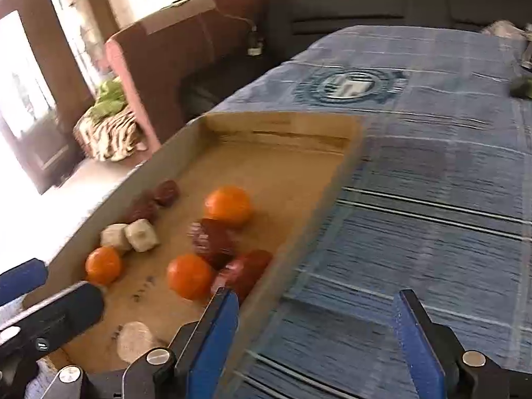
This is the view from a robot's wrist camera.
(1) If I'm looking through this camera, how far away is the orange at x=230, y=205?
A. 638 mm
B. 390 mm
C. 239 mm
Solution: C
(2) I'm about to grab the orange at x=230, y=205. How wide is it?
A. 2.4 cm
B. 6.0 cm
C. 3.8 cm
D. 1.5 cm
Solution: C
